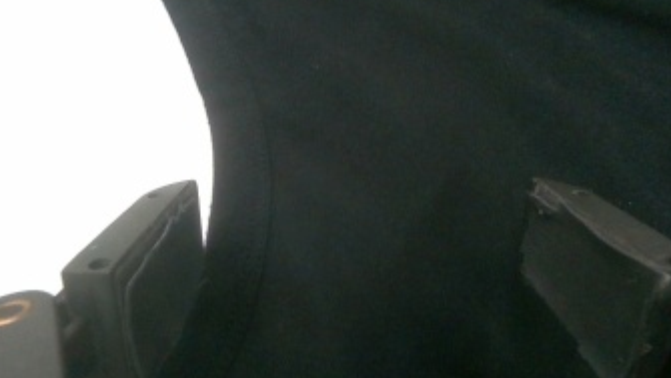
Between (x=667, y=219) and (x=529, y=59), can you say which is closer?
(x=667, y=219)

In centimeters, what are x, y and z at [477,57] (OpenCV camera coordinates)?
(5.1, -4.7, 15.6)

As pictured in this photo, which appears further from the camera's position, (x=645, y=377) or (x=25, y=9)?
(x=25, y=9)

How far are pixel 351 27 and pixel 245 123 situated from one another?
5.7 centimetres

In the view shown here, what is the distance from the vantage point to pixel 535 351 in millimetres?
112

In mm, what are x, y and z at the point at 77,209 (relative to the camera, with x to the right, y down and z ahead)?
(-77, 6, 127)

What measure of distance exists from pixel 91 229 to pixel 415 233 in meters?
0.09

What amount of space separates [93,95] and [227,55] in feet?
0.16

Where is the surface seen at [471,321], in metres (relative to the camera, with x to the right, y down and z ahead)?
(0.035, 0.034, 0.114)

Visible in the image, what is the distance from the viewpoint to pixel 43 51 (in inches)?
5.77

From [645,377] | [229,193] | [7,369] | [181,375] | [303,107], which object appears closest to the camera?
[7,369]

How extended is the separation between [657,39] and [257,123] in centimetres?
15.5

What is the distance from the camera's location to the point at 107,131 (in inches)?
5.43

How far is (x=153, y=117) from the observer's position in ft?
0.46

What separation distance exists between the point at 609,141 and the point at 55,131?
0.18m

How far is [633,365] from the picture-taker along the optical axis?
7.1cm

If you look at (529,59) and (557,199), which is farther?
(529,59)

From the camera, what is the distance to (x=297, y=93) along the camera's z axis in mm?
141

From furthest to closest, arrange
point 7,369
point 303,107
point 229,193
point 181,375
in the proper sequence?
point 303,107 > point 229,193 > point 181,375 > point 7,369

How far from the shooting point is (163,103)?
138 millimetres

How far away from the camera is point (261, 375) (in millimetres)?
101

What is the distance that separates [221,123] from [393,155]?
0.174 feet

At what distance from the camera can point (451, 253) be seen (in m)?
0.12
